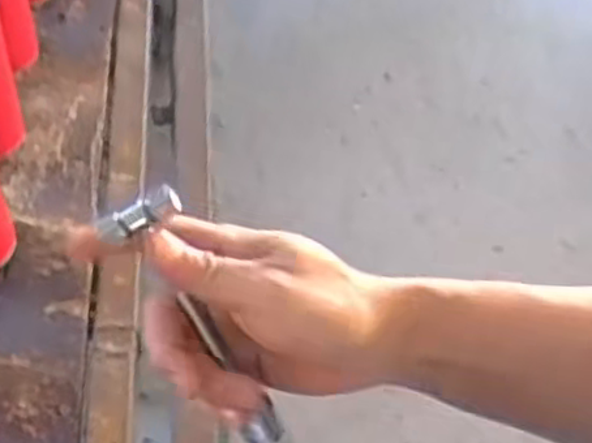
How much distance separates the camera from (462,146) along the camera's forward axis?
1.94 m

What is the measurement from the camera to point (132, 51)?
0.96m

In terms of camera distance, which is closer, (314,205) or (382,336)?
(382,336)

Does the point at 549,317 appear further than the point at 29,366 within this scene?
No

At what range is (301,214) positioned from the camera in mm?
1791

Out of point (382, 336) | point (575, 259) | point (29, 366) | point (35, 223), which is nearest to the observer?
point (382, 336)

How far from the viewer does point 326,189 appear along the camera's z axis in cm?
179.6

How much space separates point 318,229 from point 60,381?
1.12 m

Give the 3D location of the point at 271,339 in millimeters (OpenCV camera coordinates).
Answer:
(-12, 59, 439)

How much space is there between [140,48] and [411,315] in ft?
2.00

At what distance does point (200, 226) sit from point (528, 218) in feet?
5.17

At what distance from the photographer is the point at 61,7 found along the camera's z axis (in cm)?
100.4

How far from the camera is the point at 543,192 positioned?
6.338 ft

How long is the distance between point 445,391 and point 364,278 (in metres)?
0.07

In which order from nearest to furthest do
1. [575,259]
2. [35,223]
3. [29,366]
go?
[29,366]
[35,223]
[575,259]

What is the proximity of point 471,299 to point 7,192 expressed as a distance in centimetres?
53.5

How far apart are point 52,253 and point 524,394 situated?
0.48 meters

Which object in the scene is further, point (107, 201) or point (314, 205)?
point (314, 205)

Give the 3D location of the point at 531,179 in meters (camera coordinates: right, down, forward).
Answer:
(0.498, -0.089, 1.929)

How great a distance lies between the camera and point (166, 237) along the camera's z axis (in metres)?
0.44

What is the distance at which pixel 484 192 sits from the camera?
1.92 meters

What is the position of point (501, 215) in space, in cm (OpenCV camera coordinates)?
(43.5, -1.2, 192.2)

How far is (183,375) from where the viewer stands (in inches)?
16.93
